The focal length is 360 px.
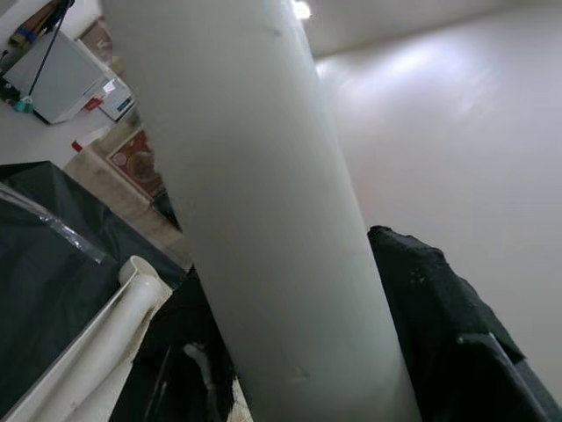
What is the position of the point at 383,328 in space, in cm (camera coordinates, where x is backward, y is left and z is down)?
(-6.0, -1.7, 1.9)

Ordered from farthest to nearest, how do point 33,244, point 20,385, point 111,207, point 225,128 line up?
point 111,207, point 33,244, point 20,385, point 225,128

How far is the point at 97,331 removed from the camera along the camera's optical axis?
0.385m

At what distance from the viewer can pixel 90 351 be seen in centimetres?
34.5

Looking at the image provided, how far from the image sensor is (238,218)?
0.056 m

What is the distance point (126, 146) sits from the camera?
1.076m

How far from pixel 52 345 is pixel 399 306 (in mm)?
391

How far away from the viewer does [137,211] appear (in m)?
1.094

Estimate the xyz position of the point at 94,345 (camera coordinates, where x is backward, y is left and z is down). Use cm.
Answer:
(-35.7, 18.9, 13.1)

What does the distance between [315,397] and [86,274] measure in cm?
51.5

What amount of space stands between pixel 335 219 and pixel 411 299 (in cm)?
2.2

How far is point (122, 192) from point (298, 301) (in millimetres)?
1123

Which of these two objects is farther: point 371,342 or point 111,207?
point 111,207

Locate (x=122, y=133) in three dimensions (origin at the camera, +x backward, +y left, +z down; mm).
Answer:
(-1080, 487, -240)

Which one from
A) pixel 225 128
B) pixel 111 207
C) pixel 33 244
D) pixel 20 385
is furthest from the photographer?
pixel 111 207

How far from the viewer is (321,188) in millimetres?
56

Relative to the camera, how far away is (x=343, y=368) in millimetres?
56

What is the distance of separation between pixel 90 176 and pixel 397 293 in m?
1.131

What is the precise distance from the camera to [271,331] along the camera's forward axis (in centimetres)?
5.7

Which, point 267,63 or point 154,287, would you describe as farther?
point 154,287

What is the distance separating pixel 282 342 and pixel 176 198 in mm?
29

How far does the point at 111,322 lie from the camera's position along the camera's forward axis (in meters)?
0.407

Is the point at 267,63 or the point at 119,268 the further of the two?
the point at 119,268
